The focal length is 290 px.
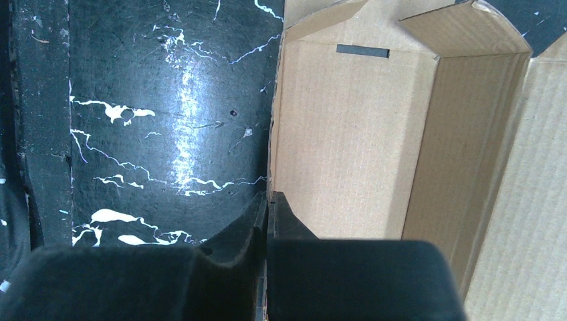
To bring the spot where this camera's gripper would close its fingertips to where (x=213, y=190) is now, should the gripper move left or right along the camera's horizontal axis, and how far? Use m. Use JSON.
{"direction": "left", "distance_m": 0.035}

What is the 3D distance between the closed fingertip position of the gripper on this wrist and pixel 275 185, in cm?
2.6

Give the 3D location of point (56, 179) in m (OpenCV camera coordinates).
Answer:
(-0.138, 0.010, 0.174)

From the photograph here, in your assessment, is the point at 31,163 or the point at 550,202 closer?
the point at 550,202

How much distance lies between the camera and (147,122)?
0.16 meters

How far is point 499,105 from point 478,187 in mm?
39

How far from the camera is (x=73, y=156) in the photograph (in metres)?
0.16

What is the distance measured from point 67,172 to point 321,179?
15.3cm

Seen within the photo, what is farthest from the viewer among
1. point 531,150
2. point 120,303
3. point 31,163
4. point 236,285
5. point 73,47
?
point 31,163

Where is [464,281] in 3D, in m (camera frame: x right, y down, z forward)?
(0.090, 0.059, 0.143)

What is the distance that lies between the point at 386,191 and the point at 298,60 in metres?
0.10

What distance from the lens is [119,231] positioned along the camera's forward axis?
0.582 feet

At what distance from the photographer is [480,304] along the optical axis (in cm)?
14.0

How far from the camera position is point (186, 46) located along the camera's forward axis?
152mm

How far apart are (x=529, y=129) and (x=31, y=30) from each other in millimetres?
245

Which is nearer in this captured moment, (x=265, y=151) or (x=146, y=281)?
(x=146, y=281)

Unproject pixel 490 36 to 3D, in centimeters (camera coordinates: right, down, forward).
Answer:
(9.0, -5.5, 12.5)

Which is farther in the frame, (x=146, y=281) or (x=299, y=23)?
(x=299, y=23)

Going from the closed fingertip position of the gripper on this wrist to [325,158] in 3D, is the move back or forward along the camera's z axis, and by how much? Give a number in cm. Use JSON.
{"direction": "forward", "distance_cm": 2.3}

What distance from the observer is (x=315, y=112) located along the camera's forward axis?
0.16 meters

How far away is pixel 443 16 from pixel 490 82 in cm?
3.7

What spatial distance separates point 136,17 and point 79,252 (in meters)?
0.15

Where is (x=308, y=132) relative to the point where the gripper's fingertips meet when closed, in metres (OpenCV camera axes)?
(0.022, -0.036, 0.018)

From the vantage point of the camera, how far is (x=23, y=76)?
15.6 cm

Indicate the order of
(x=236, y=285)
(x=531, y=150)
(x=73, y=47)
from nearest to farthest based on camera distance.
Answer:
1. (x=236, y=285)
2. (x=531, y=150)
3. (x=73, y=47)

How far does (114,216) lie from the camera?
174mm

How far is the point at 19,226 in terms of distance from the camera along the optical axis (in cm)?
17.8
